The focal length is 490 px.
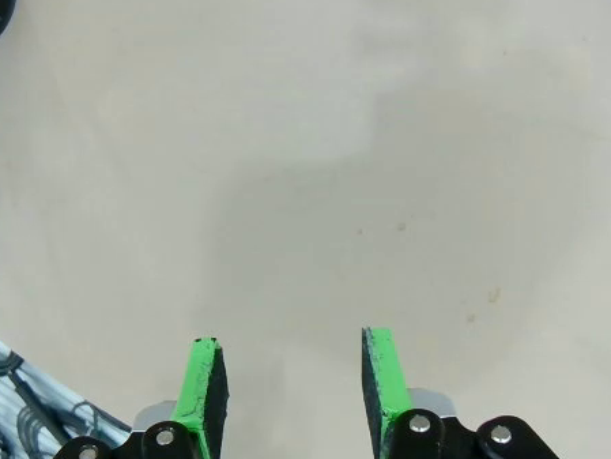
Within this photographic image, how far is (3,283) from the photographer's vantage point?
37.8cm

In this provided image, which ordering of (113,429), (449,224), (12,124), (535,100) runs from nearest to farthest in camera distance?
1. (535,100)
2. (449,224)
3. (12,124)
4. (113,429)

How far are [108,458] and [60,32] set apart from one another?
302 mm

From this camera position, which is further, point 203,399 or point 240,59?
point 240,59

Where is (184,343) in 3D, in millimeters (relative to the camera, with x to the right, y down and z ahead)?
(-93, 87, 363)

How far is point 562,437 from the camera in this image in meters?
0.342

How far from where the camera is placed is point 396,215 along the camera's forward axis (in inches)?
11.91

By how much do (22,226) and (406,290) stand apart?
0.299 m

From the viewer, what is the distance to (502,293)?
12.15 inches

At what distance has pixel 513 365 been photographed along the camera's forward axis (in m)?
0.326

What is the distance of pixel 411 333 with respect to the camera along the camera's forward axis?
1.080 ft

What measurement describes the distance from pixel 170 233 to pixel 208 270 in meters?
0.037

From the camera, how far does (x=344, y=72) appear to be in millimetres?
277

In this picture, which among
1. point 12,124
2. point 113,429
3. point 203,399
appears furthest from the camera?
point 113,429

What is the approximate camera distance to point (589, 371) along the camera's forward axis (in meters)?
0.317

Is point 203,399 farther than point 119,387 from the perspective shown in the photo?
No

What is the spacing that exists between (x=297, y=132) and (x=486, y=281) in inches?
6.06

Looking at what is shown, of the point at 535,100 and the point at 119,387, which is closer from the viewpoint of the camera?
the point at 535,100

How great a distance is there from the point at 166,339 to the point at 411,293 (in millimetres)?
189

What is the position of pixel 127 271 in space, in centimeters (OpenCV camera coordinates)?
(-13.2, 3.1, 34.9)

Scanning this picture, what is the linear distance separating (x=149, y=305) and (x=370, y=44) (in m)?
0.242

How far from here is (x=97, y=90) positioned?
0.995ft

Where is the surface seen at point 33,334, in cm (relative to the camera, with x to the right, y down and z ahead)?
(-24.5, 9.3, 39.1)
